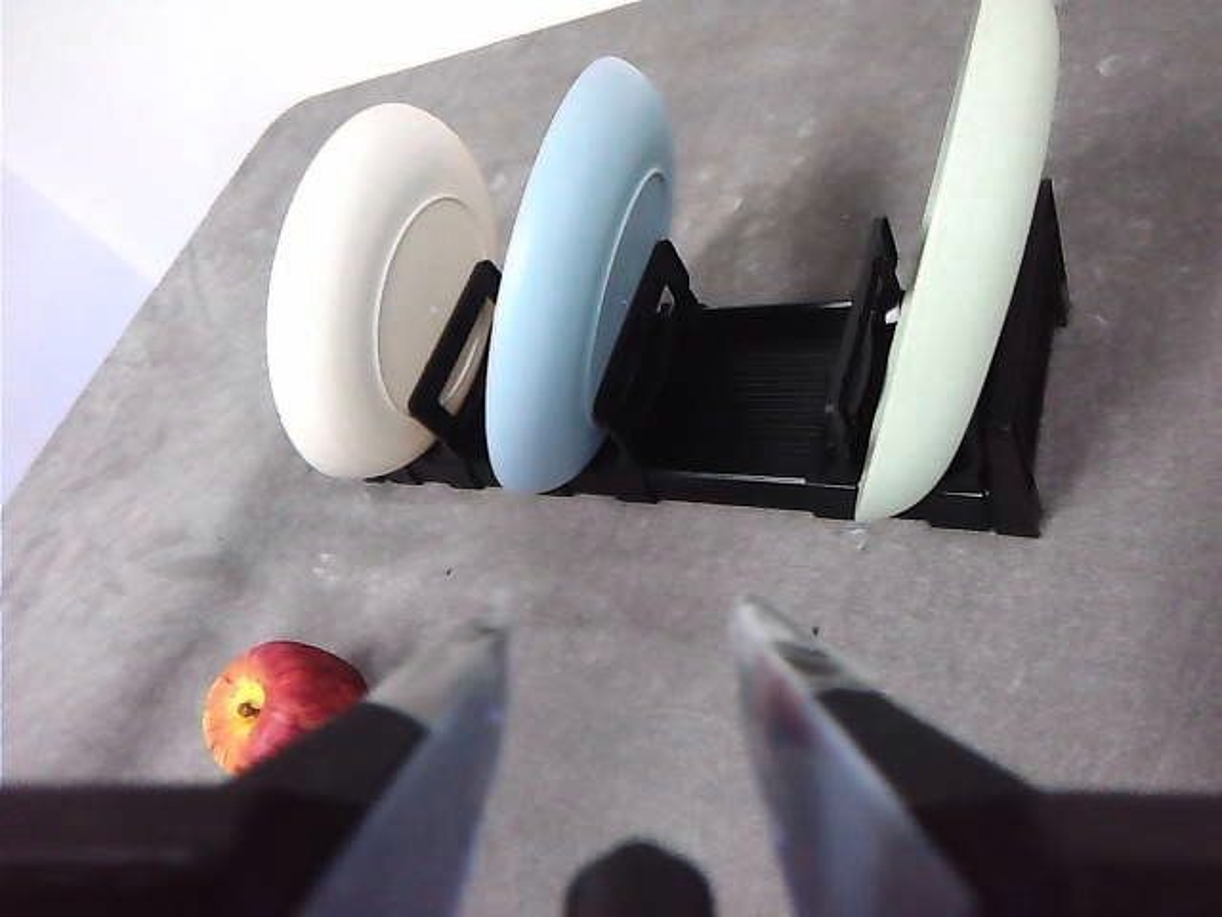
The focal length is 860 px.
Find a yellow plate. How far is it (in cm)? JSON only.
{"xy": [373, 287], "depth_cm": 41.5}
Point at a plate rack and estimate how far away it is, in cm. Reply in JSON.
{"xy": [764, 409], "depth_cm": 43.6}
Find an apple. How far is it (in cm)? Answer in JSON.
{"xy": [283, 705], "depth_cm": 40.8}
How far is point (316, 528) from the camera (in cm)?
56.2
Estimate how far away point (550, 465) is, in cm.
37.8
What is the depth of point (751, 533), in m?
0.406
